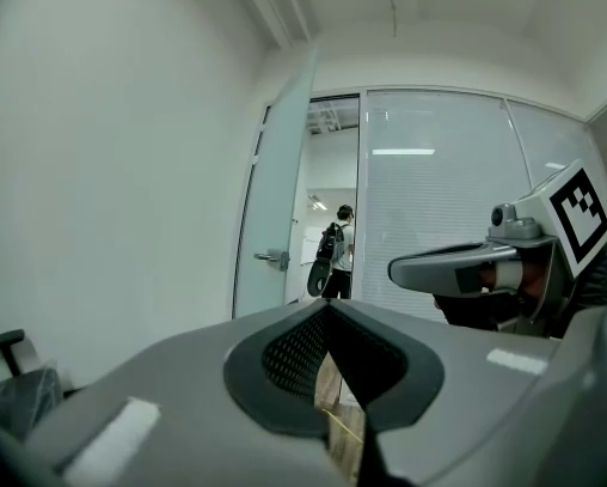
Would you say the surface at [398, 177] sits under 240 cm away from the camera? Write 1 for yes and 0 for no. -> 1
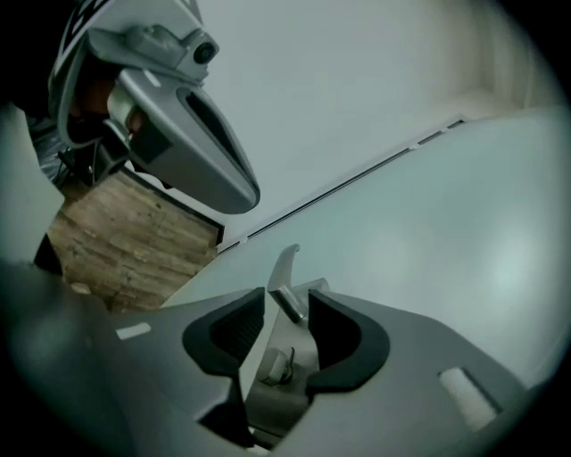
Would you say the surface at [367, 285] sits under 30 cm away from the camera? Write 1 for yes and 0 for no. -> 0
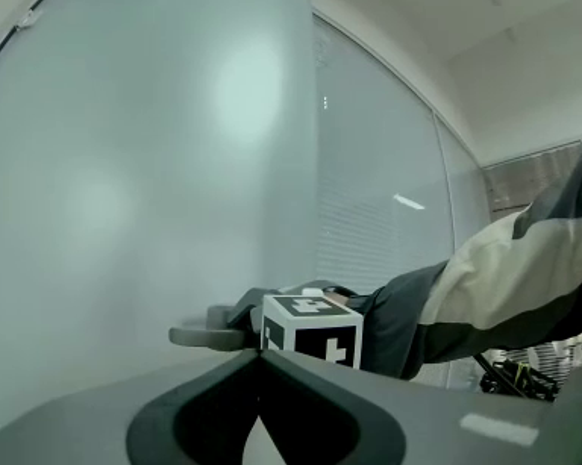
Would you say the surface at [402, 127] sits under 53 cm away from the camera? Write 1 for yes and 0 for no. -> 0
